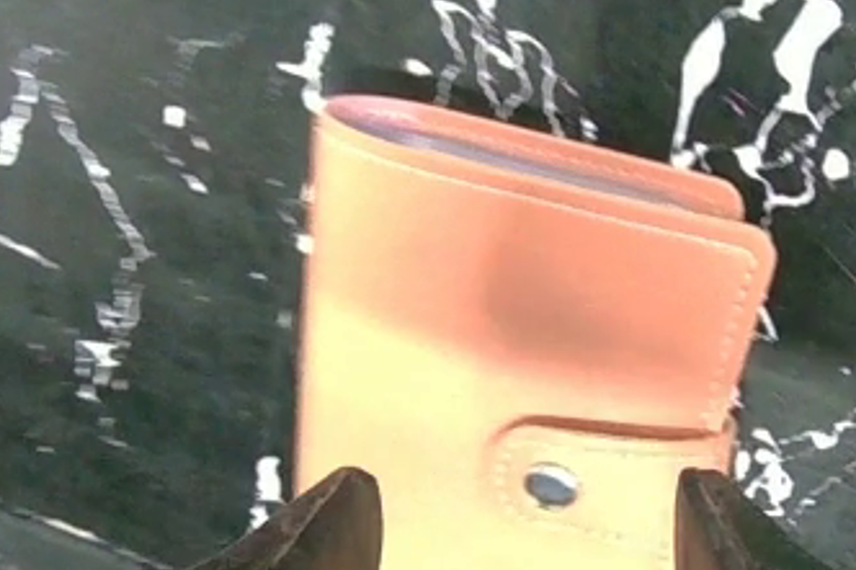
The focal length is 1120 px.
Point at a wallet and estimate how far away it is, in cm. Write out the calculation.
Location: (540, 272)
Endpoints: (300, 354), (730, 451)
Size in pixels = √((730 − 300)² + (451 − 354)²) = 441 px
True size ≈ 7.9 cm
Distance = focal length × true size ÷ size in pixels = 1120 × 7.9 ÷ 441 = 20.1 cm
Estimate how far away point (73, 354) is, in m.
0.241
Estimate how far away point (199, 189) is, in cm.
21.4
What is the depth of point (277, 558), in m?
0.107
